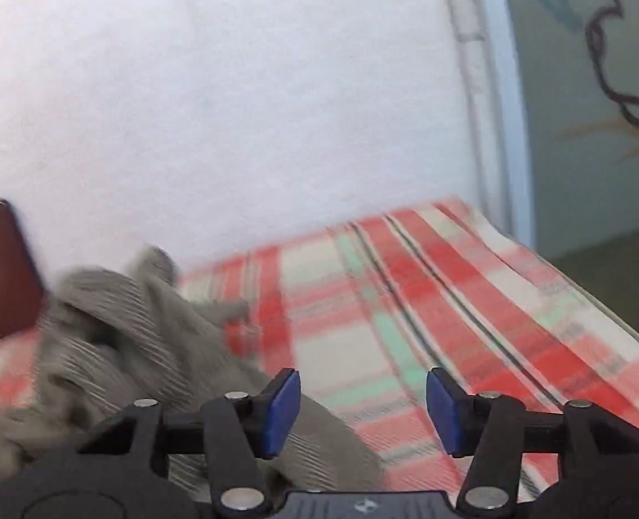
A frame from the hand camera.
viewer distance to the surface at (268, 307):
0.468 metres.
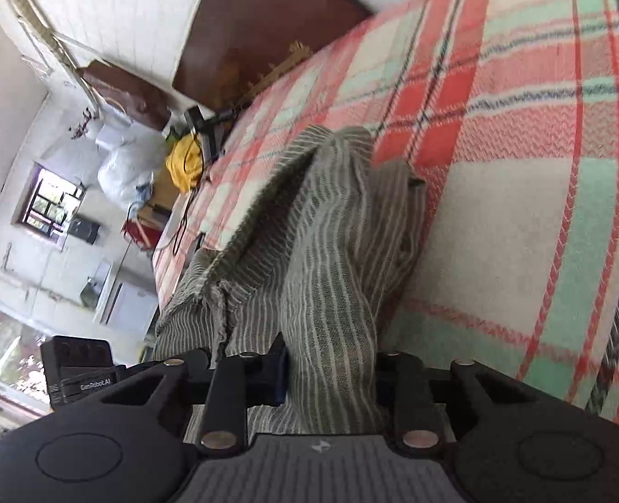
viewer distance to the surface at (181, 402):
0.075 metres.
